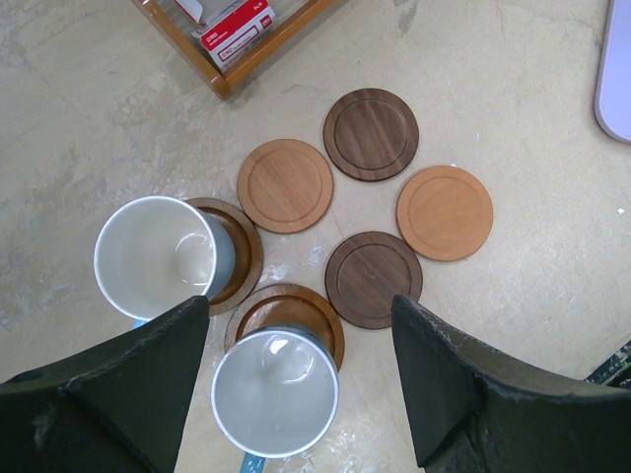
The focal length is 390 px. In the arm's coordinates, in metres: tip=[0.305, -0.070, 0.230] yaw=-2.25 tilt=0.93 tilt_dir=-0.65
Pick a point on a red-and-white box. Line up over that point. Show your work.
Red-and-white box: at (231, 32)
Going straight down, the gripper lands at: (317, 289)
Gap right in the image ≈ -0.075 m
Gap up in the image ≈ 0.225 m
Image right, in the arm's axes = (cos(yaw), sin(yaw)) = (cos(-2.25), sin(-2.25)) = (-0.628, -0.778)
Image up, in the arm's axes = (-sin(yaw), cos(yaw)) = (0.778, -0.628)
Move = gap right × image right + gap up × image up = -0.075 × (-0.628, -0.778) + 0.225 × (0.778, -0.628) = (0.222, -0.083) m
Target = tip + move = (0.305, -0.070) + (0.222, -0.083) = (0.527, -0.153) m
Length of the move = √(0.222² + (-0.083)²) = 0.237 m
Already lined up (within 0.02 m)? 0.237 ≥ 0.02, so no
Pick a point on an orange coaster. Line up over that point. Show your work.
Orange coaster: at (286, 177)
Going straight down, the gripper lands at: (317, 289)
Gap right in the image ≈ -0.030 m
Gap up in the image ≈ 0.103 m
Image right, in the arm's axes = (cos(yaw), sin(yaw)) = (cos(-2.25), sin(-2.25)) = (-0.628, -0.778)
Image up, in the arm's axes = (-sin(yaw), cos(yaw)) = (0.778, -0.628)
Move = gap right × image right + gap up × image up = -0.030 × (-0.628, -0.778) + 0.103 × (0.778, -0.628) = (0.099, -0.041) m
Target = tip + move = (0.305, -0.070) + (0.099, -0.041) = (0.404, -0.111) m
Length of the move = √(0.099² + (-0.041)²) = 0.107 m
Already lined up (within 0.02 m)? 0.107 ≥ 0.02, so no
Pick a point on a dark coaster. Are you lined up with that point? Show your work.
Dark coaster: at (371, 128)
Going straight down, the gripper lands at: (317, 289)
Gap right in the image ≈ 0.050 m
Gap up in the image ≈ 0.151 m
Image right, in the arm's axes = (cos(yaw), sin(yaw)) = (cos(-2.25), sin(-2.25)) = (-0.628, -0.778)
Image up, in the arm's axes = (-sin(yaw), cos(yaw)) = (0.778, -0.628)
Move = gap right × image right + gap up × image up = 0.050 × (-0.628, -0.778) + 0.151 × (0.778, -0.628) = (0.086, -0.134) m
Target = tip + move = (0.305, -0.070) + (0.086, -0.134) = (0.391, -0.204) m
Length of the move = √(0.086² + (-0.134)²) = 0.159 m
Lined up (within 0.02 m)? 0.159 ≥ 0.02, so no
